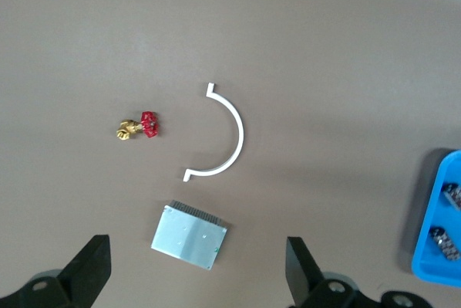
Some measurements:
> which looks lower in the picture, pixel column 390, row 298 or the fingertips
pixel column 390, row 298
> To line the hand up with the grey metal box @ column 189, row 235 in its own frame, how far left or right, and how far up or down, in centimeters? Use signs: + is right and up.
-4.5, -16.4
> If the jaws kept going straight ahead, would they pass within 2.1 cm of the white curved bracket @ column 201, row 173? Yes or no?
no
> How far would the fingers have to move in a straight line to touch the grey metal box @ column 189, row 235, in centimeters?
45.0
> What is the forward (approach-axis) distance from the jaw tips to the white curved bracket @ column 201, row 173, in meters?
0.416
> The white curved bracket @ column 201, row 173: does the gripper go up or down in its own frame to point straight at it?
down
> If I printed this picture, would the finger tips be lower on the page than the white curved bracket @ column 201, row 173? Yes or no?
yes
